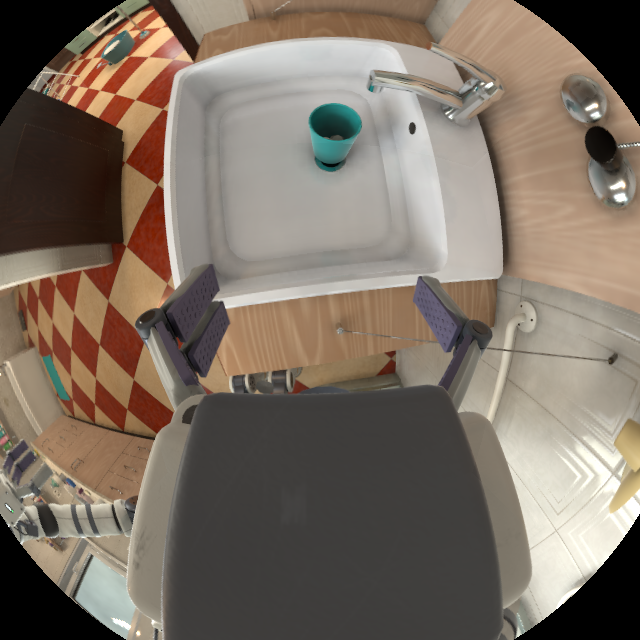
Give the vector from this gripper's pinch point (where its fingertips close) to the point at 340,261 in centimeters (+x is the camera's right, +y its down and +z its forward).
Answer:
(3.4, -7.7, 22.5)

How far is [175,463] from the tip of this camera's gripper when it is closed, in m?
0.113

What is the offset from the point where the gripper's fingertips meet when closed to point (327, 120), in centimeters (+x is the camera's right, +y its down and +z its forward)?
(1.3, -29.3, 12.3)

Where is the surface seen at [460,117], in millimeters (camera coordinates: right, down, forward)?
(204, -295, 186)

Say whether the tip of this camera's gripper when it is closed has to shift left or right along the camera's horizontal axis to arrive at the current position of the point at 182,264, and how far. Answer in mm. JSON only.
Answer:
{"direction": "left", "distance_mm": 187}

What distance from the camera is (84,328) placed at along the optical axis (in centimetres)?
117.7

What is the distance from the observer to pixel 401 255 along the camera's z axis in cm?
35.1

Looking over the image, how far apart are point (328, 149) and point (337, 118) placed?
0.066 meters

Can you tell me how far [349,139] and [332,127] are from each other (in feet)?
0.292

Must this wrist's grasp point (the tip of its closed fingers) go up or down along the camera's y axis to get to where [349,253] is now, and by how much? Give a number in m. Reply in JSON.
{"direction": "up", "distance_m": 0.093}

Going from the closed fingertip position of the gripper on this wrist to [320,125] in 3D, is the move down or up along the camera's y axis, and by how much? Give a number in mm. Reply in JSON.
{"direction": "up", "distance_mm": 289}

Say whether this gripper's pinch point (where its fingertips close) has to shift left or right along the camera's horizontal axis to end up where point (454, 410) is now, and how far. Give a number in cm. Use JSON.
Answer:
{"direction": "right", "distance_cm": 1.6}

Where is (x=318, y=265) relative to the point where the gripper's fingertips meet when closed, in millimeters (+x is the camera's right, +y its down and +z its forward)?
(-2, -70, 224)

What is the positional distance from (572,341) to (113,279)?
2.101 metres

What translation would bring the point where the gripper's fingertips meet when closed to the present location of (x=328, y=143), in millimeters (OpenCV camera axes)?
(12, -222, 109)

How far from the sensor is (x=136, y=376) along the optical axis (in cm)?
130.2

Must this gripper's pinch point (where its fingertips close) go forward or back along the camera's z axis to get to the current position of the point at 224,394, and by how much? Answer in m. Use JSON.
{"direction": "back", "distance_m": 0.108}

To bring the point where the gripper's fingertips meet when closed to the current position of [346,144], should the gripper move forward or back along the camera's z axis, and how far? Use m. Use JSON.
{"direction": "forward", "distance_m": 0.115}

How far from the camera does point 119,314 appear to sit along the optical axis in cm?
116.2

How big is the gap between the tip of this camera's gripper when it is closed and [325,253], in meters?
0.251
